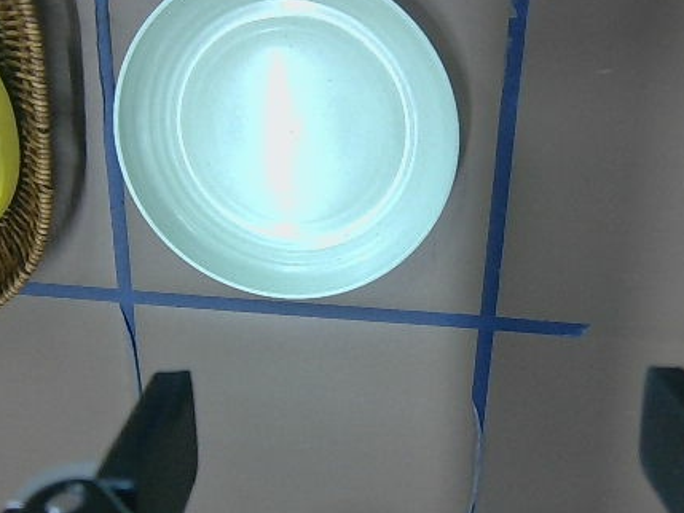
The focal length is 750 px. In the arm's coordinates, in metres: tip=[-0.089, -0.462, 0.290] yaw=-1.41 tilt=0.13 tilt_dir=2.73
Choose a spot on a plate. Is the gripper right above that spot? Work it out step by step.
Plate: at (289, 131)
Spot straight below the gripper: (428, 121)
Error right in the picture ~ -0.082 m
Error up in the picture ~ -0.008 m
Picture right, in the arm's axes = (cos(yaw), sin(yaw)) = (cos(-1.41), sin(-1.41)) = (0.160, -0.987)
Picture up, in the arm's axes = (-sin(yaw), cos(yaw)) = (0.987, 0.160)
Move = error right * picture right + error up * picture up = -0.082 * (0.160, -0.987) + (-0.008) * (0.987, 0.160) = (-0.021, 0.080) m
Goal = tip + move = (-0.089, -0.462) + (-0.021, 0.080) = (-0.110, -0.382) m
Distance to move = sqrt((-0.021)**2 + 0.080**2) = 0.083 m
Lined up (within 0.02 m)? 0.083 >= 0.02, so no
